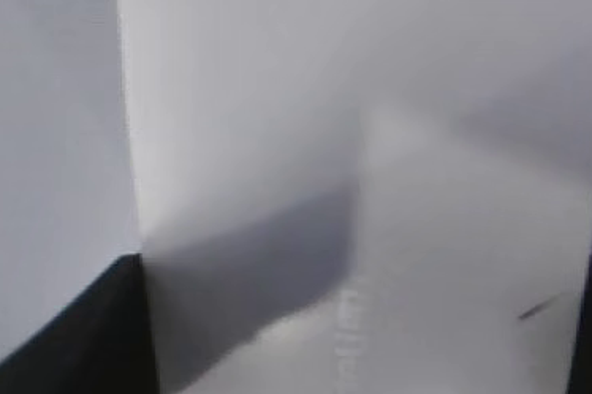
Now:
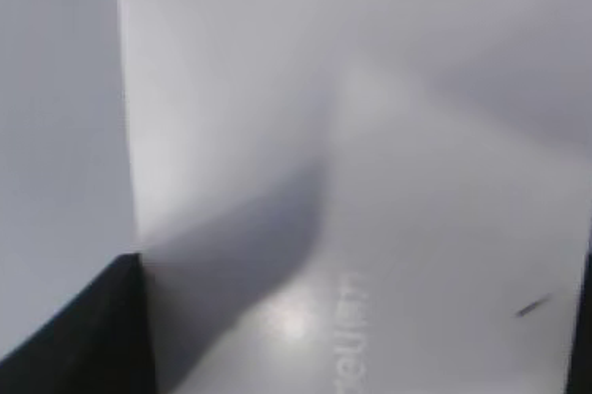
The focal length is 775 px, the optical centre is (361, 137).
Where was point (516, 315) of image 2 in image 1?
moved
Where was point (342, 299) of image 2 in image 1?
moved
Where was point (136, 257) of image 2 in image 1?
on the gripper
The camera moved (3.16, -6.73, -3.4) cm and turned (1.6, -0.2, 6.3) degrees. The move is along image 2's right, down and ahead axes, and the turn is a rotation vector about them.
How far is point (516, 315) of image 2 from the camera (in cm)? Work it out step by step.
In image 1: it moved, so can't triangulate
Depth ≈ 10.5 cm
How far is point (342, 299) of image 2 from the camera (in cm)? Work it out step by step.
In image 1: it moved, so can't triangulate
Depth ≈ 10.6 cm
